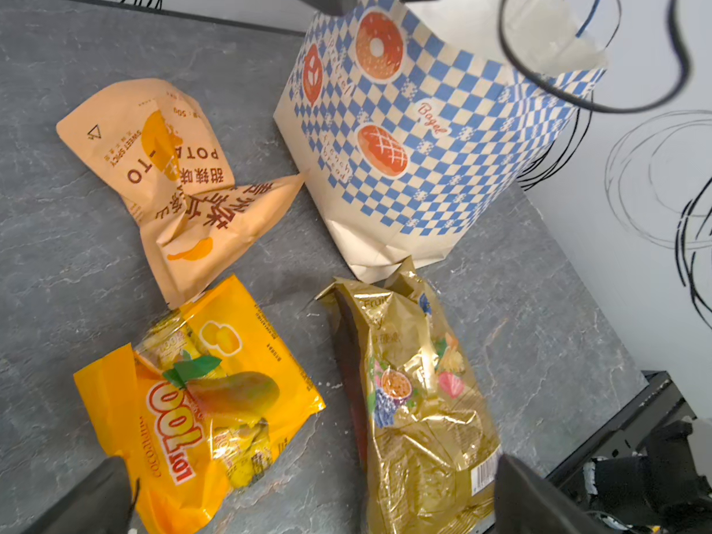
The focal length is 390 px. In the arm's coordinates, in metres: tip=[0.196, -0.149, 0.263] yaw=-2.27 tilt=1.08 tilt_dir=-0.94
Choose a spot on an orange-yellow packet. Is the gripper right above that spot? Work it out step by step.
Orange-yellow packet: at (200, 403)
Where the gripper would land: (186, 499)
Offset right in the picture ≈ 0.000 m
Offset up in the picture ≈ 0.051 m
Picture right, in the arm's axes = (cos(yaw), sin(yaw)) = (cos(-2.27), sin(-2.27)) = (-0.644, -0.765)
Picture up, in the arm's axes = (-sin(yaw), cos(yaw)) = (0.765, -0.644)
Move = offset right × picture right + offset up × picture up = 0.000 × (-0.644, -0.765) + 0.051 × (0.765, -0.644) = (0.039, -0.033) m
Goal = tip + move = (0.196, -0.149) + (0.039, -0.033) = (0.235, -0.182) m
Length of the move = √(0.039² + (-0.033)²) = 0.051 m
Lined up (within 0.02 m)? 0.051 ≥ 0.02, so no
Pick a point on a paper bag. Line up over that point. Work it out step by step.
Paper bag: at (416, 124)
Where the gripper would land: (186, 499)
Offset right in the picture ≈ 0.120 m
Offset up in the picture ≈ 0.237 m
Picture right, in the arm's axes = (cos(yaw), sin(yaw)) = (cos(-2.27), sin(-2.27)) = (-0.644, -0.765)
Picture up, in the arm's axes = (-sin(yaw), cos(yaw)) = (0.765, -0.644)
Move = offset right × picture right + offset up × picture up = 0.120 × (-0.644, -0.765) + 0.237 × (0.765, -0.644) = (0.104, -0.244) m
Goal = tip + move = (0.196, -0.149) + (0.104, -0.244) = (0.300, -0.393) m
Length of the move = √(0.104² + (-0.244)²) = 0.265 m
Lined up before moving (within 0.02 m)? 0.265 ≥ 0.02, so no
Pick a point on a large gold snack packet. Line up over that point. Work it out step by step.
Large gold snack packet: at (427, 440)
Where the gripper would land: (186, 499)
Offset right in the picture ≈ 0.202 m
Offset up in the picture ≈ 0.043 m
Picture right, in the arm's axes = (cos(yaw), sin(yaw)) = (cos(-2.27), sin(-2.27)) = (-0.644, -0.765)
Picture up, in the arm's axes = (-sin(yaw), cos(yaw)) = (0.765, -0.644)
Move = offset right × picture right + offset up × picture up = 0.202 × (-0.644, -0.765) + 0.043 × (0.765, -0.644) = (-0.097, -0.182) m
Goal = tip + move = (0.196, -0.149) + (-0.097, -0.182) = (0.099, -0.331) m
Length of the move = √((-0.097)² + (-0.182)²) = 0.206 m
Lined up before moving (within 0.02 m)? 0.206 ≥ 0.02, so no
